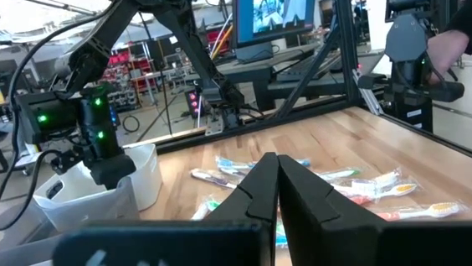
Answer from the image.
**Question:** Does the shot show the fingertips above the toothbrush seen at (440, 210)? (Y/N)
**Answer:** Y

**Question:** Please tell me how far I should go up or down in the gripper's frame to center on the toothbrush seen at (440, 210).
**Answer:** 15.6 centimeters down

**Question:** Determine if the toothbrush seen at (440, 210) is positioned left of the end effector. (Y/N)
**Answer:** N

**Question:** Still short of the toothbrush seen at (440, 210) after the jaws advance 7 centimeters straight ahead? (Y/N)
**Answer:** Y

